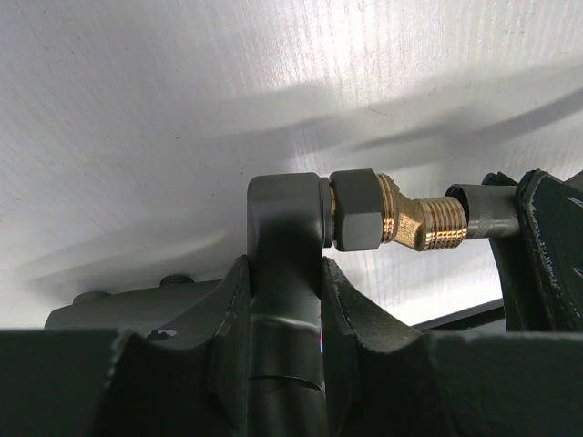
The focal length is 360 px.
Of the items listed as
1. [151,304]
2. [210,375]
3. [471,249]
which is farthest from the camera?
[471,249]

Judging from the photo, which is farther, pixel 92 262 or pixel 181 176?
pixel 92 262

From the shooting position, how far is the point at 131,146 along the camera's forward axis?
0.451 feet

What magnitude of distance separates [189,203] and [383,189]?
0.089 m

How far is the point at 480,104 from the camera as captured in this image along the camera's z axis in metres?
0.154

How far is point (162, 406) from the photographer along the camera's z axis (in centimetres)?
4.6

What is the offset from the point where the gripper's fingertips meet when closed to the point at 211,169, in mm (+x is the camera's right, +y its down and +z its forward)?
(-33, -40, 3)

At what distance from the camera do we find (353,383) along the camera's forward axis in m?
0.056

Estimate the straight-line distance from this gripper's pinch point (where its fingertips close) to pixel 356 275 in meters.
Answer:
0.096

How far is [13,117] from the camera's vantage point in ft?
0.400

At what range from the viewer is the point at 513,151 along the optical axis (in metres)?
0.178

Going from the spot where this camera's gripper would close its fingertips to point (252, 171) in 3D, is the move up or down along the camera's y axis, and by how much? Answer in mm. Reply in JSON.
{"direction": "up", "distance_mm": 40}

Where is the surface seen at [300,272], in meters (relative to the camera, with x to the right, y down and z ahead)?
(0.002, 0.017, 0.123)

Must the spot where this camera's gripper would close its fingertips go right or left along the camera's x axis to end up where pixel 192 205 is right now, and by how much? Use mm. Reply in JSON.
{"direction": "left", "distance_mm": 45}

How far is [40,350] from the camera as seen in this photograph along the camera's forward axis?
3.3cm

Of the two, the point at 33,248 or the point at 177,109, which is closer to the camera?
the point at 177,109

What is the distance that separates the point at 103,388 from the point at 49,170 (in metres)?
0.137

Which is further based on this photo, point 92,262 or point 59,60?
point 92,262

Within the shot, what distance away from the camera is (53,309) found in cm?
20.1

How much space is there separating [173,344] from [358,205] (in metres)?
0.072

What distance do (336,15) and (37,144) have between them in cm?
11.6

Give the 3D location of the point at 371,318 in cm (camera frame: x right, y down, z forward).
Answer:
(1.9, 2.3, 8.6)

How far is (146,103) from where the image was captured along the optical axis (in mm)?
127

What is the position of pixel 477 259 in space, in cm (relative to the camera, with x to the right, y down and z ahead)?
(12.8, 2.4, 24.8)

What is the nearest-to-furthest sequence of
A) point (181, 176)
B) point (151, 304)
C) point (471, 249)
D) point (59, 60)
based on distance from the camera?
point (59, 60) < point (181, 176) < point (151, 304) < point (471, 249)

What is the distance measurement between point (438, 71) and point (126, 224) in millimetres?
150

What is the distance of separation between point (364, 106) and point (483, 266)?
174 mm
